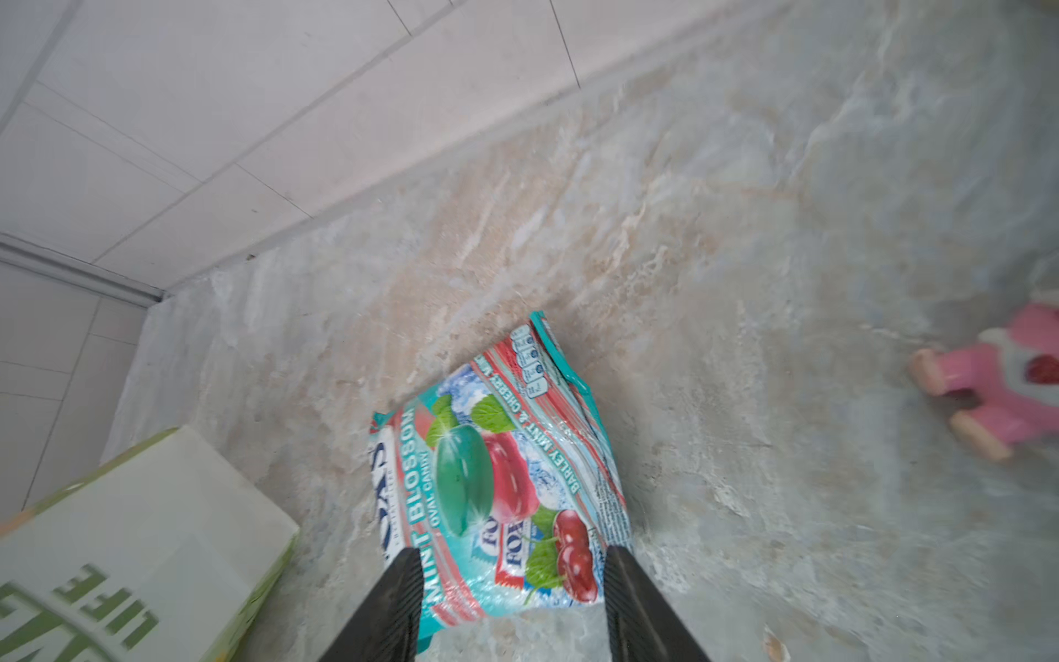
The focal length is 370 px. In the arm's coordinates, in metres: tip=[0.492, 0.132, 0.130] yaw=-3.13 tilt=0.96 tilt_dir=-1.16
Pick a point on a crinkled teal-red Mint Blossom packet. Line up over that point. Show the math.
Crinkled teal-red Mint Blossom packet: pixel (503, 487)
Where the gripper would land: (612, 543)
Offset right in the picture ≈ -0.046 m
Offset up in the picture ≈ 0.025 m
Picture right, in the arm's axes = (cos(yaw), sin(yaw)) = (cos(-3.13), sin(-3.13)) = (-1.000, -0.012)
Picture up, in the arm's axes = (-sin(yaw), cos(yaw)) = (0.012, -1.000)
Move = offset right · picture right + offset up · picture up = -0.046 · (-1.000, -0.012) + 0.025 · (0.012, -1.000) = (0.046, -0.024) m
Target = tip + move = (0.492, 0.132) + (0.046, -0.024) = (0.538, 0.108) m
Distance to move = √(0.046² + (-0.024)²) = 0.052 m
Lined up before the move (within 0.02 m)? 0.052 ≥ 0.02, so no
